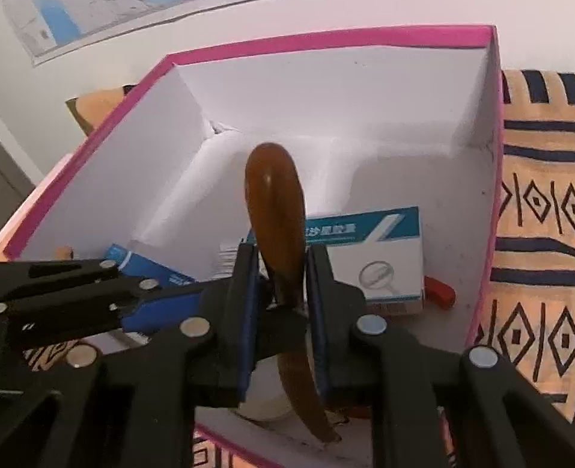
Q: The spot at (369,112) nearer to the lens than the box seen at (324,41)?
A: No.
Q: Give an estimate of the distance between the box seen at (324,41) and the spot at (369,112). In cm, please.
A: Roughly 6.8 cm.
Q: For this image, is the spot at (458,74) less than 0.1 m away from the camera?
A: No.
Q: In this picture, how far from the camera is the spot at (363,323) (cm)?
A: Roughly 8.3 cm.
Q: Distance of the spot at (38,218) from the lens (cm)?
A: Roughly 24.2 cm.
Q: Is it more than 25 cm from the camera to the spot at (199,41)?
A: Yes.
